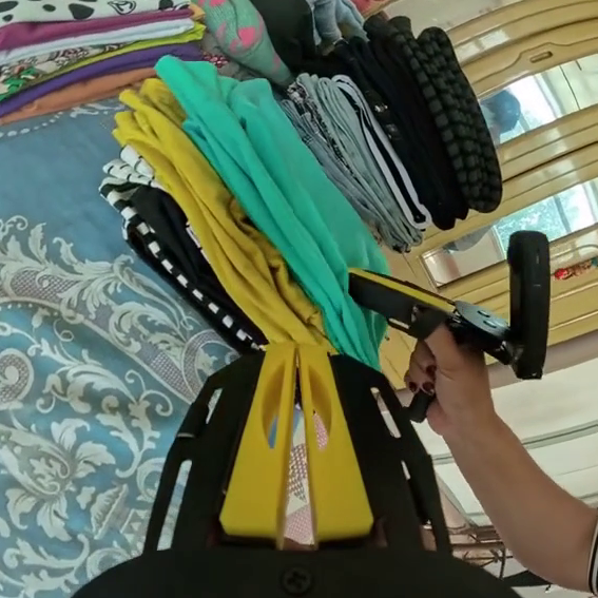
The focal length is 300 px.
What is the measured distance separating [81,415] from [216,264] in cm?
23.8

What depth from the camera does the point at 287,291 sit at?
1.263 ft

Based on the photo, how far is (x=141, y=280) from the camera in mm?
382

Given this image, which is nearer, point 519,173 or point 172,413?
point 172,413

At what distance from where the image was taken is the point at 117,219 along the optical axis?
384 mm

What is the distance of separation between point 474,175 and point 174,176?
722mm

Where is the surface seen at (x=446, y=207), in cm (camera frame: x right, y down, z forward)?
(40.6, -26.9, 76.4)

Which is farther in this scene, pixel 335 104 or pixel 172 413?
pixel 335 104

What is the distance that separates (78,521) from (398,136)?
0.93 meters

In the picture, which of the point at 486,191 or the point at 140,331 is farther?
the point at 486,191

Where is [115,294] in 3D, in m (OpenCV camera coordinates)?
(-0.236, -0.014, 0.344)

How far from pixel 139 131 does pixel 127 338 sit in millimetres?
270

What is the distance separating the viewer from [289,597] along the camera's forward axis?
0.114ft

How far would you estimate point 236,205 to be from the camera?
0.37m

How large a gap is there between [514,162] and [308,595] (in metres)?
1.61

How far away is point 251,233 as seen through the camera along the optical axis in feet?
1.24

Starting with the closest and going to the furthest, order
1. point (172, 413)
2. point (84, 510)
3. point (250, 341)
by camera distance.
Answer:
point (84, 510) < point (172, 413) < point (250, 341)

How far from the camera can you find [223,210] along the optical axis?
357 mm

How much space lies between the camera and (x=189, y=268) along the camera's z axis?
0.39 meters

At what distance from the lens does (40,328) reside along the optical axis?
255 millimetres

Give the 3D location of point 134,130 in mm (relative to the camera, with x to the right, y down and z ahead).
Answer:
(-210, -230, 328)

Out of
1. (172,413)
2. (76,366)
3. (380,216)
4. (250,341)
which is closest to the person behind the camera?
(76,366)

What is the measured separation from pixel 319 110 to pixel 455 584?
0.91 metres
